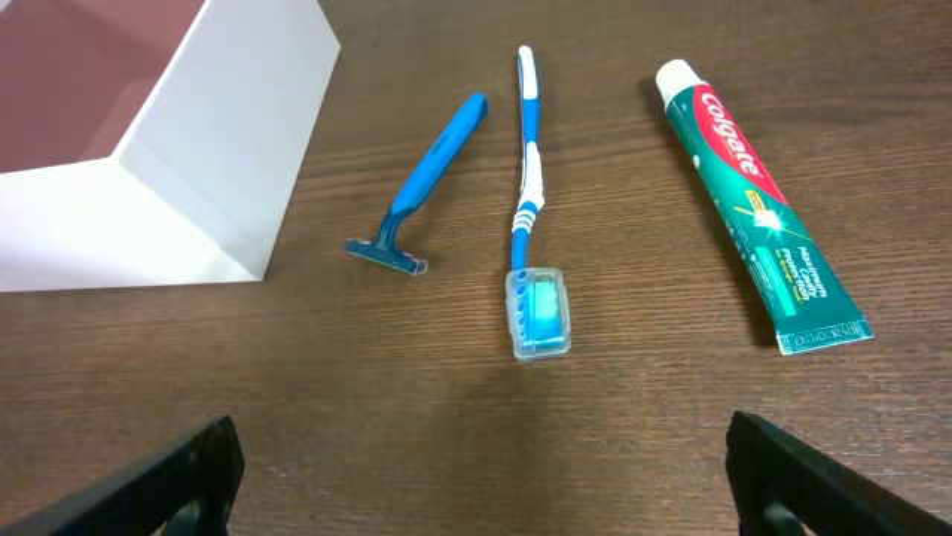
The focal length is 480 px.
In a mirror-image copy of this picture, where would the blue razor seen at [424, 177] be relative to the toothpaste tube seen at [757, 201]: left or right? Answer: right
To push the blue razor seen at [424, 177] toward the toothpaste tube seen at [757, 201], which side of the blue razor seen at [424, 177] does my hand go on, left or right, from the camera's view? Answer: left
